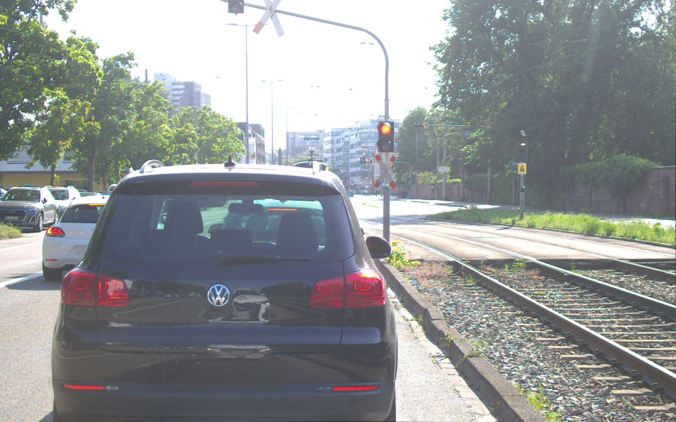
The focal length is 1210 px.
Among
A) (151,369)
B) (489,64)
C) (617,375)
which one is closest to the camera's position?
(151,369)

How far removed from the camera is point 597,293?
17.7m

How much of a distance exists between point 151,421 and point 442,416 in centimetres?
299

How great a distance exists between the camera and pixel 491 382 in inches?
360

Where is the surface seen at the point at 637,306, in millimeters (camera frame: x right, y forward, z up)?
(3968, 15896, -1303)

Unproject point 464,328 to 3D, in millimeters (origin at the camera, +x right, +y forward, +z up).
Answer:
(1380, 12931, -1304)

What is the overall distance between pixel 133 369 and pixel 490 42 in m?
66.1

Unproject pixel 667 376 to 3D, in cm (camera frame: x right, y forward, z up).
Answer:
(253, 921, -129)

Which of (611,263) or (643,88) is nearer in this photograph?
(611,263)

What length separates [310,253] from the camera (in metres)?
5.94

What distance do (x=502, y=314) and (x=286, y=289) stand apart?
9.27 m

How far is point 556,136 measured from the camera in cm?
6678

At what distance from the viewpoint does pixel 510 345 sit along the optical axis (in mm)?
11926

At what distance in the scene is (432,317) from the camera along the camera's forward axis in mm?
14242

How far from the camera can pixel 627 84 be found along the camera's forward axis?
214 feet

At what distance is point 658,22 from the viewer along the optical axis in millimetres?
70343

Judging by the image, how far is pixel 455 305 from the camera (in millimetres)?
15498

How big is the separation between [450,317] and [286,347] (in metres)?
8.07

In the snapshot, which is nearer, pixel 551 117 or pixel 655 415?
pixel 655 415

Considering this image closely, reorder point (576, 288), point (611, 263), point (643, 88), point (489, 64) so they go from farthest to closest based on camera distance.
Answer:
point (489, 64) → point (643, 88) → point (611, 263) → point (576, 288)

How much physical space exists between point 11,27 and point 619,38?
34.0m

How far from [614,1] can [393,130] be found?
153 feet

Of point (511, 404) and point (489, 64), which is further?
point (489, 64)
